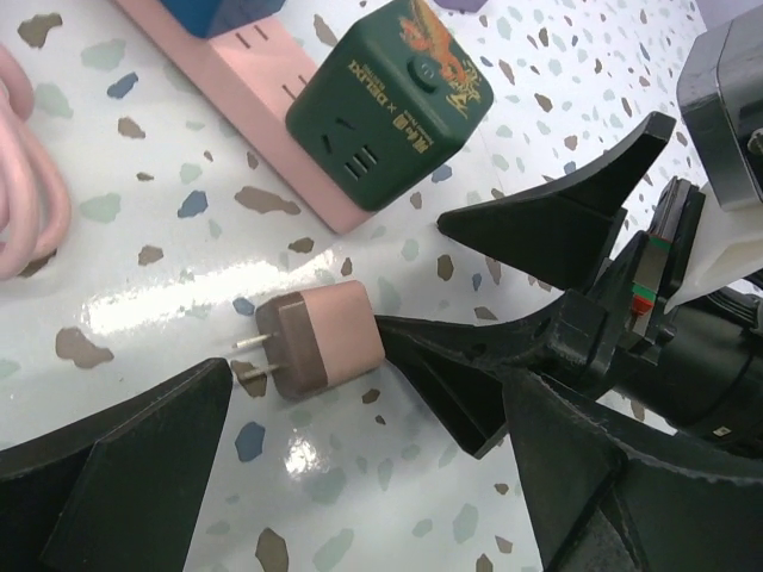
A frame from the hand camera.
(1) Scanning the photo from top to bottom, which of the plug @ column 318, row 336 or the pink power strip would you reach last? Answer in JSON.
Solution: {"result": "the plug"}
(2) When passing the pink power strip over to the green cube socket, does the object travel leftward in the photo? Answer in JSON.
Solution: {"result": "no"}
(3) To guide a person at the camera from the pink power strip to the green cube socket, do I say go left or right? Answer in JSON.
Solution: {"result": "right"}
